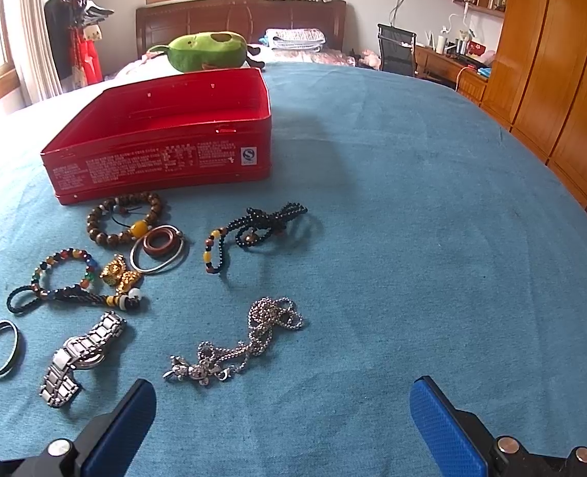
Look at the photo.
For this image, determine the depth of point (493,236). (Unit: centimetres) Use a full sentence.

From where the picture was taken, point (493,236) is about 29.8 cm away.

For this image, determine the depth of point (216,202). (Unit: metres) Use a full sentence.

The distance from the camera to point (216,202) is 0.290 m.

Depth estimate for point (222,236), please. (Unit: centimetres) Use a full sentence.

From the lens, point (222,236) is about 25.2 cm away.

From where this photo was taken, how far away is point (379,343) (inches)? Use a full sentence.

Looking through the camera, point (379,343) is about 7.8 in away.

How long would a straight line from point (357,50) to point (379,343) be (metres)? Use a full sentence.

The direct distance between point (357,50) and point (379,343) works out to 3.066 m.

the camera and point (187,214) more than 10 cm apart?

yes

